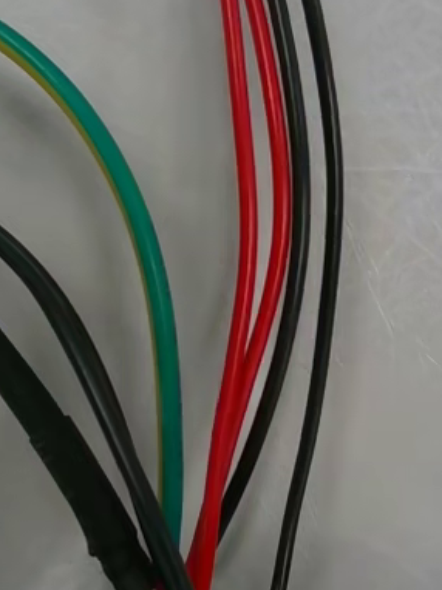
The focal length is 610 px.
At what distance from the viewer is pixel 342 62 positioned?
0.092 meters

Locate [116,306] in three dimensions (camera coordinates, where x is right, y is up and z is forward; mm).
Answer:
(-17, -2, 99)

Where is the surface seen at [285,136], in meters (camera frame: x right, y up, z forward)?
(0.009, 0.022, 0.087)

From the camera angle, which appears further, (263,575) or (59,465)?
(263,575)

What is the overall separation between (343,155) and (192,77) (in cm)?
2.5

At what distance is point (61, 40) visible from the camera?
0.097 metres

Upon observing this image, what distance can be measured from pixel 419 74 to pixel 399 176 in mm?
15

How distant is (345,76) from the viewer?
3.62 inches

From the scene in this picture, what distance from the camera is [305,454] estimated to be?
3.72 inches

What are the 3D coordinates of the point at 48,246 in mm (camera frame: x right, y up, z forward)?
(-28, 8, 99)

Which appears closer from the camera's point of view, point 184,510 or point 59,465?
point 59,465

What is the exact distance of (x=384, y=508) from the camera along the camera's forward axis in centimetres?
9.5

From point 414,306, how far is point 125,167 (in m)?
0.047

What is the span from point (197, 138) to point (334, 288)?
0.031 m

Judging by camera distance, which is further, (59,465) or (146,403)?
(146,403)

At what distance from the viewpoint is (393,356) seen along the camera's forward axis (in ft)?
0.307

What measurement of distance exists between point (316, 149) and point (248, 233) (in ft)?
0.057

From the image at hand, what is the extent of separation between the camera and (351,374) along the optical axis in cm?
9.4

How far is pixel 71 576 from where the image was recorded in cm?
10.3

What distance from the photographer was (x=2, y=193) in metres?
0.100
